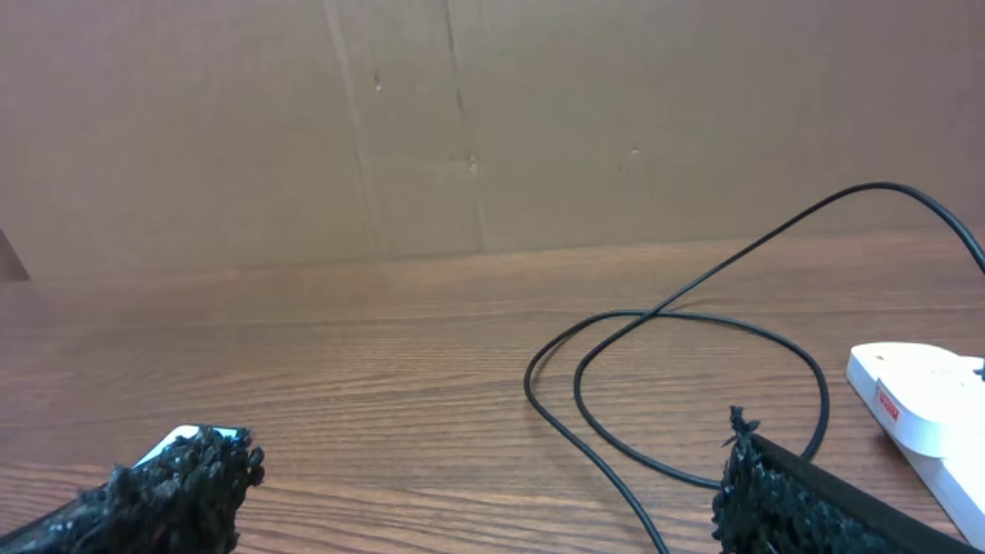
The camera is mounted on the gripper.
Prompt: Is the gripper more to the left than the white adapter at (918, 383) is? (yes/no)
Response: Yes

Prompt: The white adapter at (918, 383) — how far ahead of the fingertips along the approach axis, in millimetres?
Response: Roughly 144 millimetres ahead of the tips.

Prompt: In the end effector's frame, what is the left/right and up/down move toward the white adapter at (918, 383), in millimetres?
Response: Go 227 millimetres right and 90 millimetres down.

